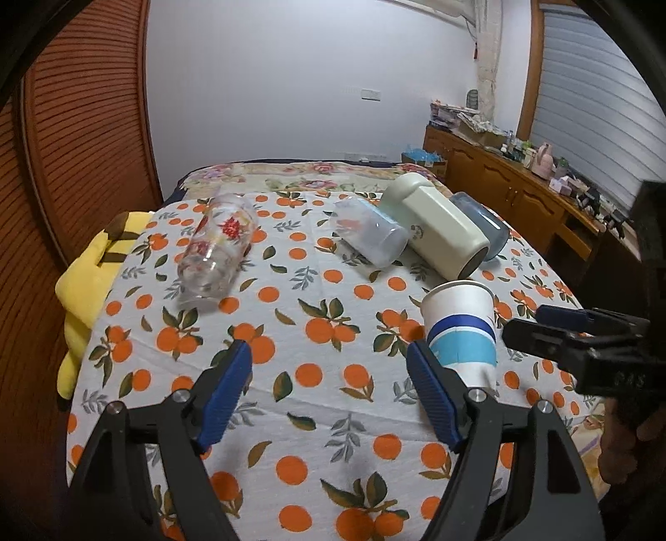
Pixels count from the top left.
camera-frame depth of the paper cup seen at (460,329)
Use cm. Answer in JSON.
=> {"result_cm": 16}
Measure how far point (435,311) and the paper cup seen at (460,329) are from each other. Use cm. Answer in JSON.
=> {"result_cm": 3}
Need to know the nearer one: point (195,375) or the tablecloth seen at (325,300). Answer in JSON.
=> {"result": "point (195,375)"}
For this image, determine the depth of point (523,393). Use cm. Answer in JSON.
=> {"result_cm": 18}
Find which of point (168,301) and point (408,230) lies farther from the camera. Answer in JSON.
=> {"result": "point (408,230)"}
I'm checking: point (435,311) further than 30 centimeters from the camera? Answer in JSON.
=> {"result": false}
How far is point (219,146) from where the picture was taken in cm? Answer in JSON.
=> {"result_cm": 177}
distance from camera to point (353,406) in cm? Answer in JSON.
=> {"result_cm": 17}
